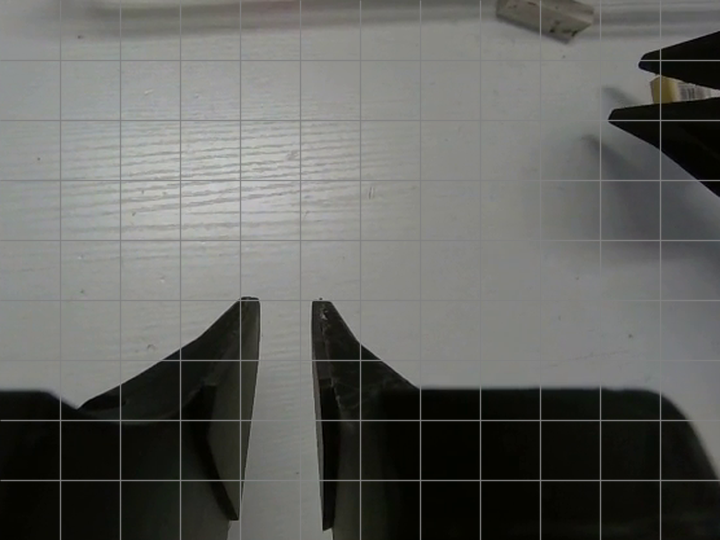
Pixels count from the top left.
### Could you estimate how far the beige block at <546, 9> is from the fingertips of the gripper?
268 millimetres.

